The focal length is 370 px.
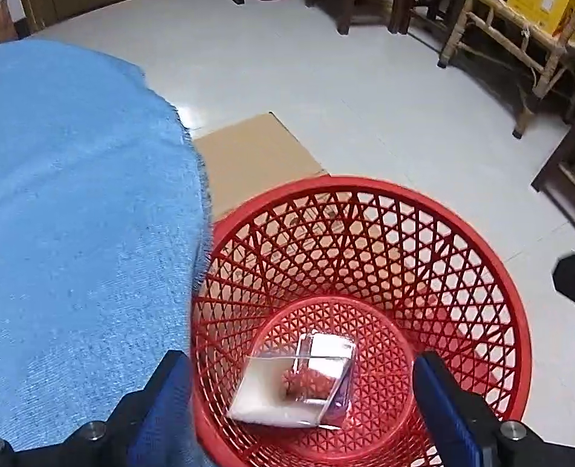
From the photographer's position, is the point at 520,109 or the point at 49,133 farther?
the point at 520,109

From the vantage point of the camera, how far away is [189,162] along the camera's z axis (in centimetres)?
23.0

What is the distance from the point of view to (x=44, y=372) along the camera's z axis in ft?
0.451

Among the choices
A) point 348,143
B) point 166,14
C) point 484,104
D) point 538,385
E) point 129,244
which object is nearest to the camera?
point 129,244

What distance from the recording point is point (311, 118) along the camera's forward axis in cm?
122.5

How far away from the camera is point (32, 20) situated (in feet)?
5.460

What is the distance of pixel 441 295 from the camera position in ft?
0.839

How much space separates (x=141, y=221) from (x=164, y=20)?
1976 mm

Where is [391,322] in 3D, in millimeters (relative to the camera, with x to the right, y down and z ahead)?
(88, 75, 300)

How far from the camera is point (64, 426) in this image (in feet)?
0.411

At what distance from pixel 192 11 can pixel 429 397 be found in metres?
2.167

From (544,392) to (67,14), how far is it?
3.028 metres

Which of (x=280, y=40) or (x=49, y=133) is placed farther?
(x=280, y=40)

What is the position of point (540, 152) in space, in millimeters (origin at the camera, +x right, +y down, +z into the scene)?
(1025, -349, 1233)

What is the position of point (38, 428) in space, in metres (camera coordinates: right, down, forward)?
(-0.113, 0.085, 0.121)

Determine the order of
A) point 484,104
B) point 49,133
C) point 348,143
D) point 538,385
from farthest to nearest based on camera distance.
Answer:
1. point 484,104
2. point 348,143
3. point 538,385
4. point 49,133

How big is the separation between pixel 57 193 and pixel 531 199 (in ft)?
4.341

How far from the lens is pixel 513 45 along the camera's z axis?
112.4 cm

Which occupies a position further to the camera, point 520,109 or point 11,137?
point 520,109

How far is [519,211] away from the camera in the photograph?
1.044 metres

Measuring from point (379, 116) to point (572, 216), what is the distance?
2.652 feet

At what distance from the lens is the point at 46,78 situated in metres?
0.284

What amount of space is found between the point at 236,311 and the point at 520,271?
37.97 inches
